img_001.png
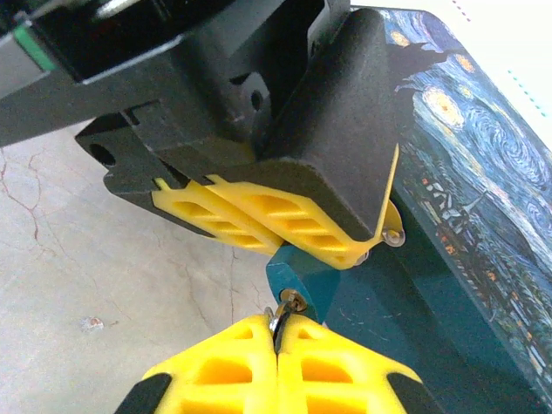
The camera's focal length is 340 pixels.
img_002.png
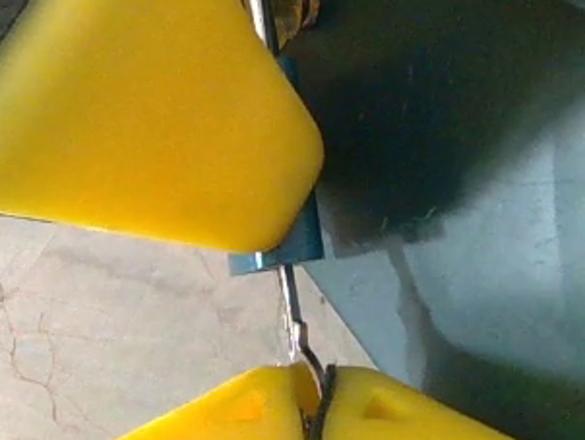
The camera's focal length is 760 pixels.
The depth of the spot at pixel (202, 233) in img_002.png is 0.08m.
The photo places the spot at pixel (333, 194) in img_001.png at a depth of 0.06m.
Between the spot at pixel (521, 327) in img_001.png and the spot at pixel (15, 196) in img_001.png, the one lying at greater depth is the spot at pixel (15, 196) in img_001.png.
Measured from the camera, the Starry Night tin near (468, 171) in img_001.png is 0.13m away.
